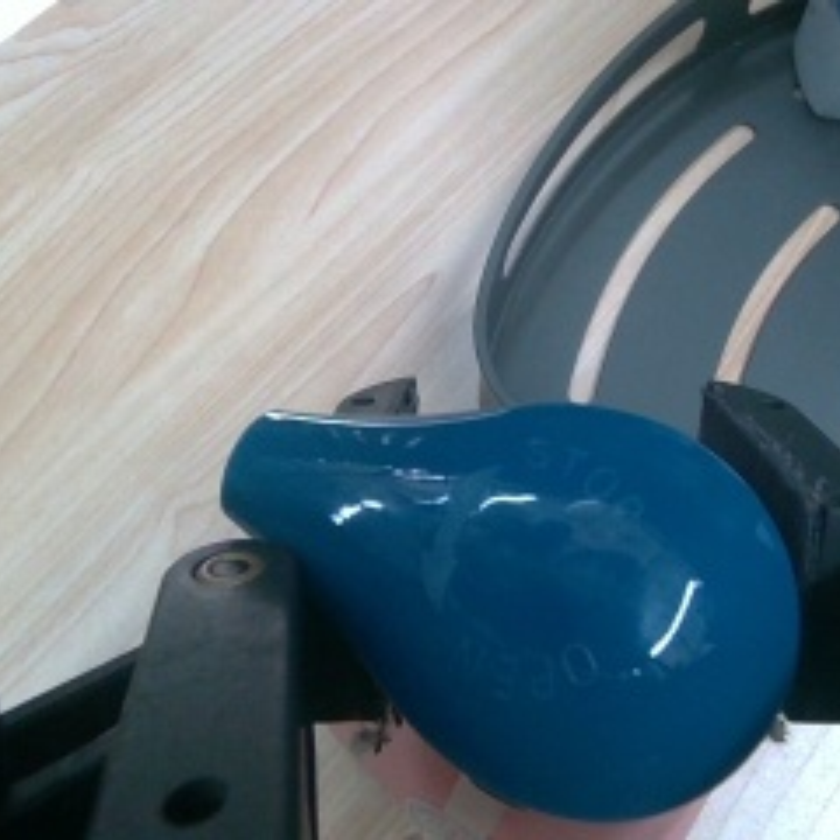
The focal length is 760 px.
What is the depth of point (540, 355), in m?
0.23
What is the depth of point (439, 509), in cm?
7.7
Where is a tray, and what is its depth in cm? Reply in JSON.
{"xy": [722, 250], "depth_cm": 24.1}
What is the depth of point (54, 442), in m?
0.22
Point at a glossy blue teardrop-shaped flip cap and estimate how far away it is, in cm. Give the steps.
Location: (537, 551)
Endpoints: (330, 612), (796, 612)
Apparent size = 796 - 330 = 466 px
Actual size ≈ 4.7 cm
Distance = focal length · actual size / apparent size = 760 · 4.7 / 466 = 7.7 cm
